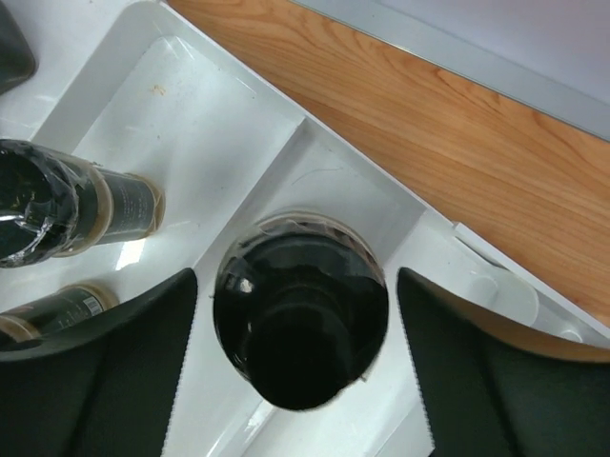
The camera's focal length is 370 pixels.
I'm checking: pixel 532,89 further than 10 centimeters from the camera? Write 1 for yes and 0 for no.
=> 1
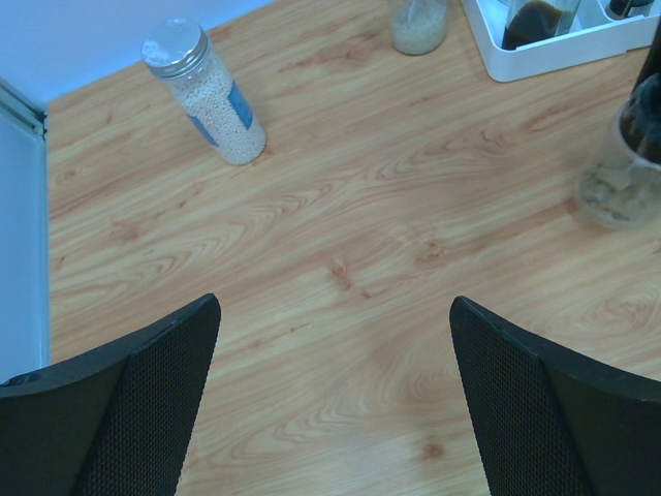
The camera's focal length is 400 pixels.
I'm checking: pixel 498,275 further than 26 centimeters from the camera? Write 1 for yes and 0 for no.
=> 1
